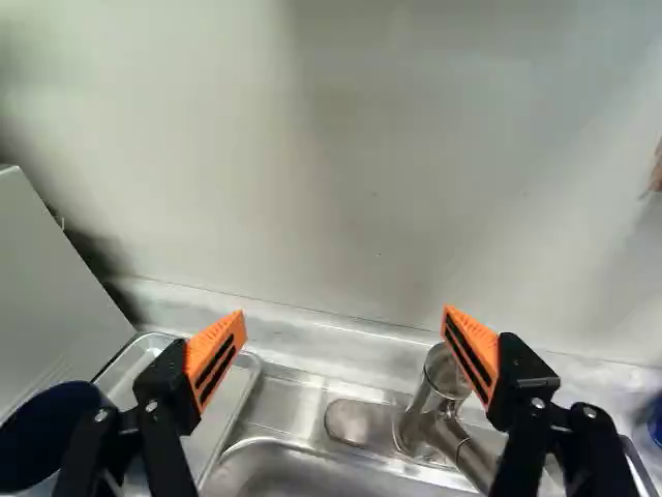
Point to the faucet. (444,400)
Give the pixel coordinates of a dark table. no dark table in view
